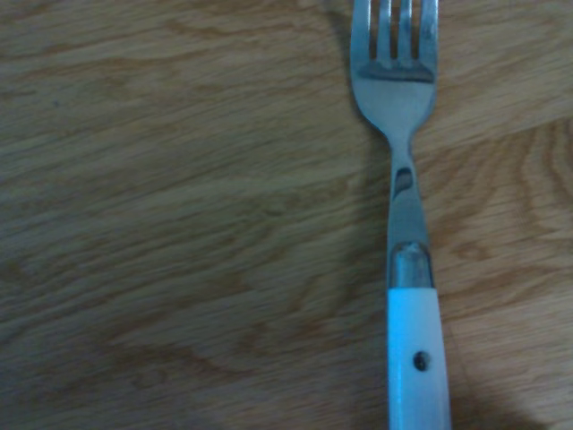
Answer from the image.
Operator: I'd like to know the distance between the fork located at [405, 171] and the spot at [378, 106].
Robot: I'd say 1.0 inches.
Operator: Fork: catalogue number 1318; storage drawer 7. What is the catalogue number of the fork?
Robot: Catalogue number 1318
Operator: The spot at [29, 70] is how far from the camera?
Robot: 7.2 inches.
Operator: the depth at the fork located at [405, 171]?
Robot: 6.5 inches, roughly.
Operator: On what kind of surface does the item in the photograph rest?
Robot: It rests on a brown surface with a visible wood grain.
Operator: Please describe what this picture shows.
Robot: The picture shows a metal fork with a white handle lying on a brown wood-grain surface.
